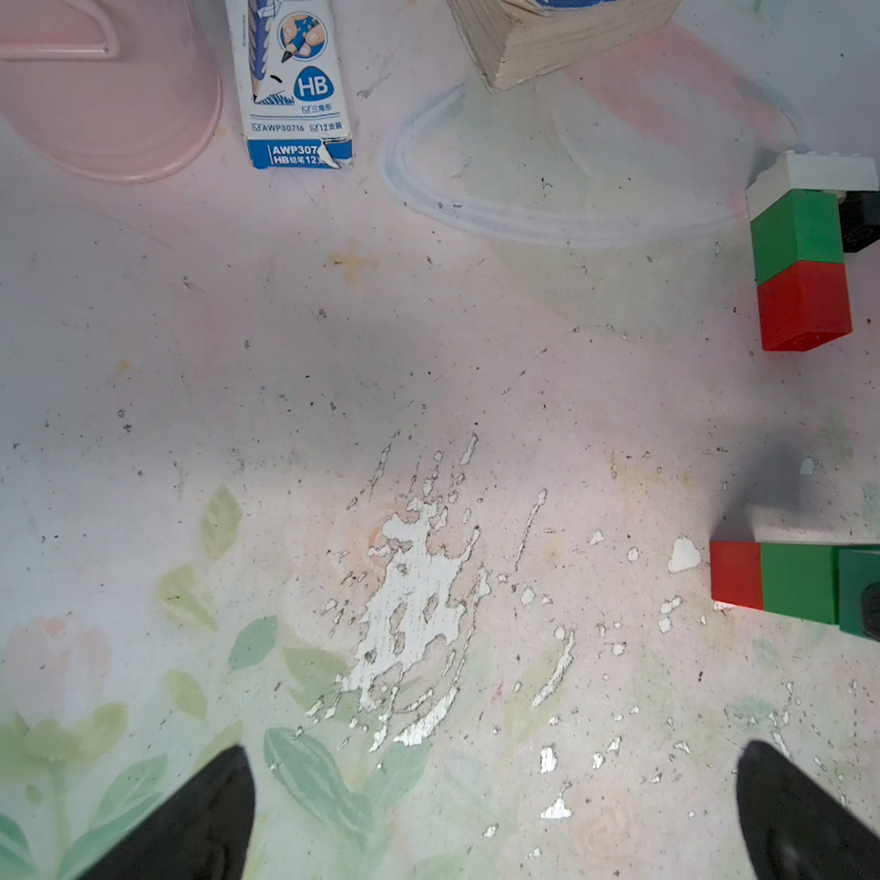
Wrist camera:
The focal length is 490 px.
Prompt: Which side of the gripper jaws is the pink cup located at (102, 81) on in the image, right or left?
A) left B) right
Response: A

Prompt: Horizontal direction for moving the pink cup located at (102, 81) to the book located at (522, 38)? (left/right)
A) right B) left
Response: A

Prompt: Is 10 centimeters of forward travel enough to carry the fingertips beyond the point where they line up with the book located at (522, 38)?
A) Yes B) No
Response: B

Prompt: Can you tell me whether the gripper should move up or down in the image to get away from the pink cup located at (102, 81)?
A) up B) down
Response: B

